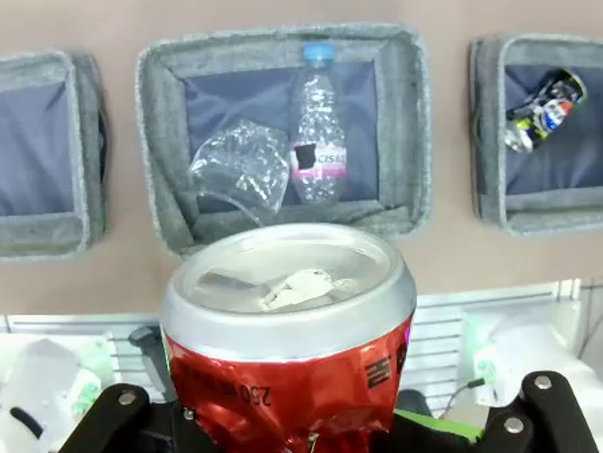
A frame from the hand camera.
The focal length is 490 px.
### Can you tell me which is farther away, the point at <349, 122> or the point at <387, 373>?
point at <349, 122>

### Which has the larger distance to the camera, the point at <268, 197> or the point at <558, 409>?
point at <268, 197>

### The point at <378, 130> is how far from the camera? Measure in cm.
53.8

